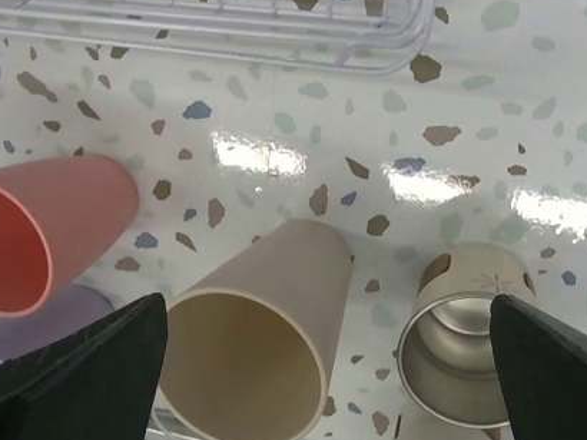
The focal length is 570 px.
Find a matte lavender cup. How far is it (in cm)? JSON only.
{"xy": [0, 340], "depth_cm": 33.0}
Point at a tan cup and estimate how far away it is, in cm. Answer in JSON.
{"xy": [445, 364], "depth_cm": 33.2}
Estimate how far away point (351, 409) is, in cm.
40.6
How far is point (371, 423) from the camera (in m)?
0.407
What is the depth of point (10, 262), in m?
0.332
